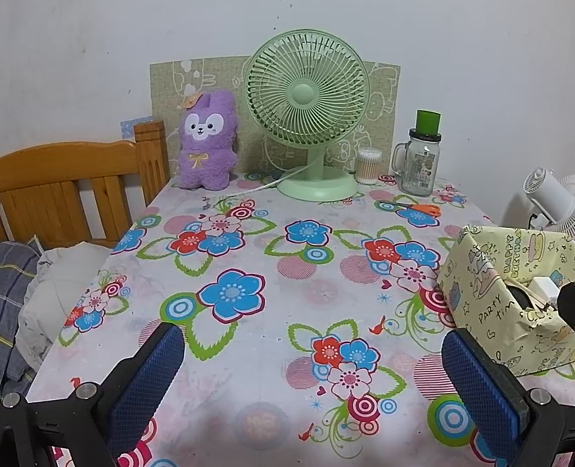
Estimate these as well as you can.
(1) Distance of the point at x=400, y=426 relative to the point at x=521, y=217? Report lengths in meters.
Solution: 0.943 metres.
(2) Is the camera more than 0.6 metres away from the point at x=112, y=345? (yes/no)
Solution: No.
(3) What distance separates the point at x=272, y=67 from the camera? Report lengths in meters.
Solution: 0.461 metres.
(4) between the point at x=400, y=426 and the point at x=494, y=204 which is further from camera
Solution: The point at x=494, y=204.
